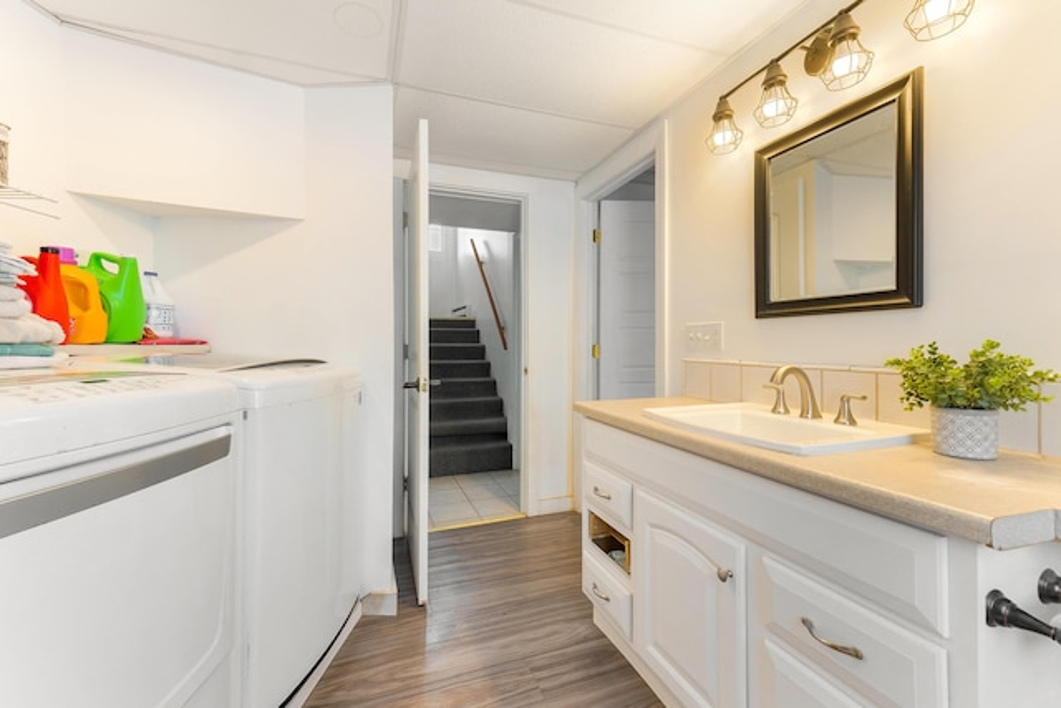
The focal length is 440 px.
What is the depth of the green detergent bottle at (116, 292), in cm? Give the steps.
Edges: (109, 253), (126, 344)
Actual size: about 30.9 cm
Apparent size = sqrt((126 - 109)^2 + (344 - 253)^2) = 93 px
Depth = focal length * actual size / apparent size = 440 * 30.9 / 93 = 146.2 cm
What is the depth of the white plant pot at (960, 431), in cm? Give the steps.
Edges: (931, 434), (998, 434)
Actual size: about 12.8 cm
Apparent size = 998 - 931 = 67 px
Depth = focal length * actual size / apparent size = 440 * 12.8 / 67 = 84.1 cm
